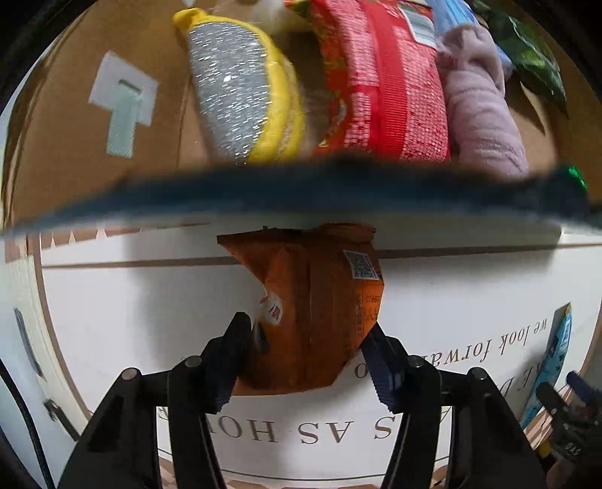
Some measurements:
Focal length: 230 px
The depth at the orange snack packet at (316, 305) is nine centimetres.
The surface at (285, 379) and the surface at (190, 354) differ in depth, and the closer of them is the surface at (285, 379).
In camera coordinates, the surface at (276, 439) has a depth of fifteen centimetres.
In this photo, of the surface at (175, 349) and the surface at (355, 128), the one closer to the camera is the surface at (355, 128).
The photo places the surface at (324, 213) at a depth of twelve centimetres.
The distance between the camera and the surface at (410, 258) comes out to thirteen centimetres.
A straight line from the orange snack packet at (316, 305) to the surface at (276, 439) would be fifteen centimetres long.
